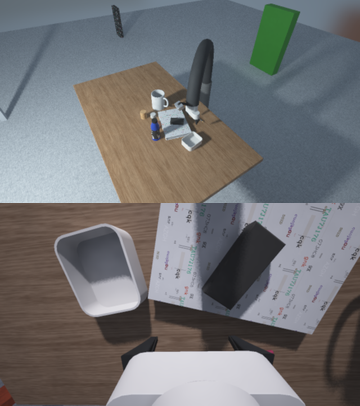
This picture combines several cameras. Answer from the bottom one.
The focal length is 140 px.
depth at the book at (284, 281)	16.2 cm
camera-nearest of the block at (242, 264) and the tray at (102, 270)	The block
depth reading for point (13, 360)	25.6 cm
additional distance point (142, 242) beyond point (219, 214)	3.2 cm
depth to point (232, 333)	21.1 cm
